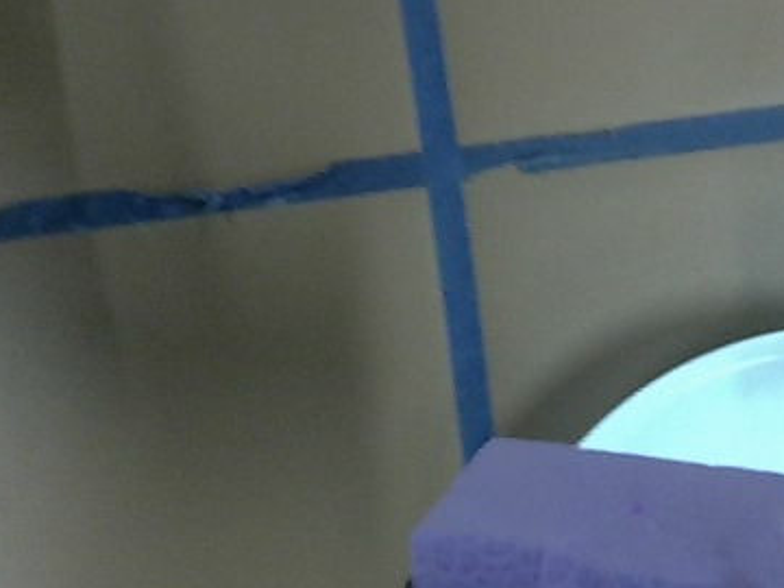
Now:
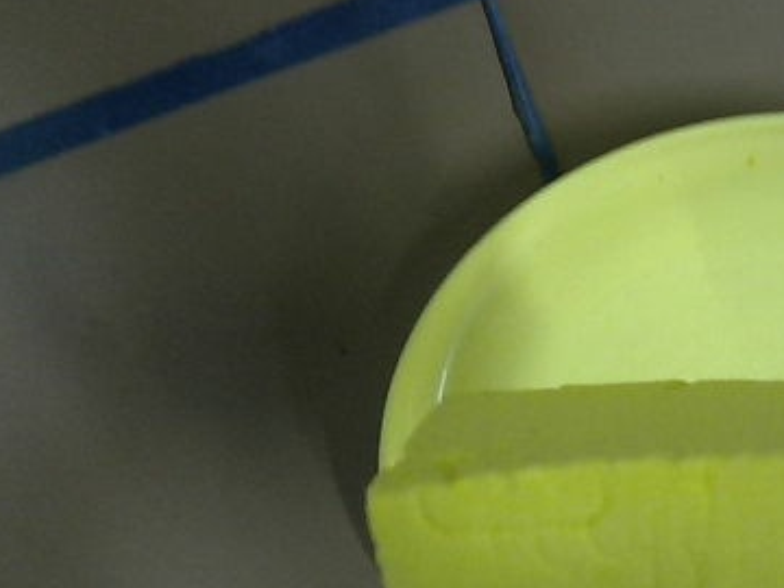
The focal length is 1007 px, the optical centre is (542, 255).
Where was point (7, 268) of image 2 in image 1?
out of view
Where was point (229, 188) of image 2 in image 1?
out of view
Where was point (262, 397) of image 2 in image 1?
out of view
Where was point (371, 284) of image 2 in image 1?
out of view
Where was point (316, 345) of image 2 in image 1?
out of view
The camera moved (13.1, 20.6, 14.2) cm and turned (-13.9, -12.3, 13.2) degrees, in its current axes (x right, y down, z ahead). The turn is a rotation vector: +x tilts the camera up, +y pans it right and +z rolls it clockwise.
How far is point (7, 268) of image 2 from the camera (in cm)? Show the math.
Match in image 1: out of view, so can't triangulate
Estimated depth ≈ 25.1 cm
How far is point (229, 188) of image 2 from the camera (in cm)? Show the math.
Match in image 1: out of view, so can't triangulate
Estimated depth ≈ 24.2 cm
